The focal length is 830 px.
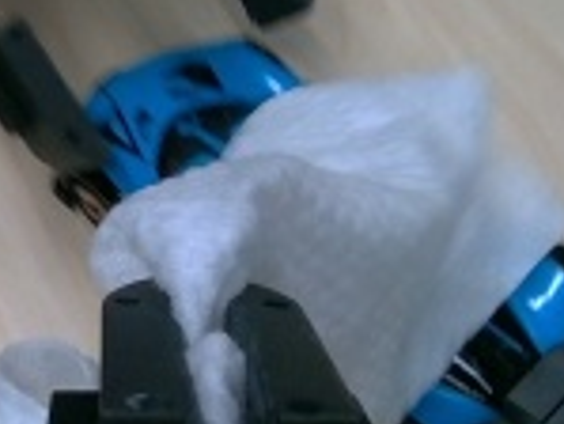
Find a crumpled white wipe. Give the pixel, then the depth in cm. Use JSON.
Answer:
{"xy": [334, 187], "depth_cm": 14.3}

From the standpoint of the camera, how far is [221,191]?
0.118m

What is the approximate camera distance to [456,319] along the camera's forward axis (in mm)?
179

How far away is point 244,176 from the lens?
0.414 ft

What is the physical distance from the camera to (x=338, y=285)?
0.471 ft

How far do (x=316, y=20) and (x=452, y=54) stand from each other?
0.042m

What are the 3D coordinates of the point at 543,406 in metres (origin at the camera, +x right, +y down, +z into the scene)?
(0.050, 0.039, 0.173)

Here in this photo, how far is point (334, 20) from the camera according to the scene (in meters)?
0.271

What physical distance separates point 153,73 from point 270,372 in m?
0.161

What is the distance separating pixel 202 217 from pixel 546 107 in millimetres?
170

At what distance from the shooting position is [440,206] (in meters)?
0.166

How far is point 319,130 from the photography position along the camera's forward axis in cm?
17.5

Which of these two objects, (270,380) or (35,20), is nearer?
(270,380)

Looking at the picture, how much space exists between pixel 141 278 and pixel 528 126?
16.9cm

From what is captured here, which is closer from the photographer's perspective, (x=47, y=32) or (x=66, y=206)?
(x=66, y=206)

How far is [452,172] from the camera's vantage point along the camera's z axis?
0.569 feet

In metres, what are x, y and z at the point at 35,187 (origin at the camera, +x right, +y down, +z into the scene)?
(-0.070, -0.007, 0.230)
